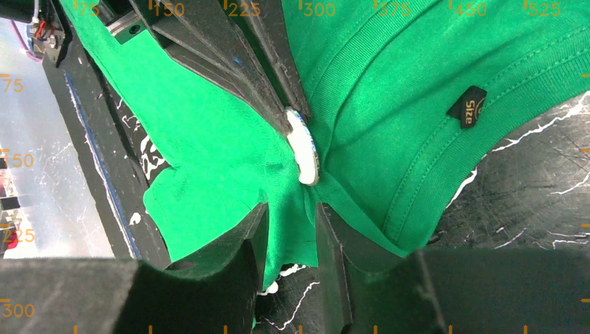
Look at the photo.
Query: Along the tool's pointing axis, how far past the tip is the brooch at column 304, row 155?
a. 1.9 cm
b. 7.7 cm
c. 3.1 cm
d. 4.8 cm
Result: a.
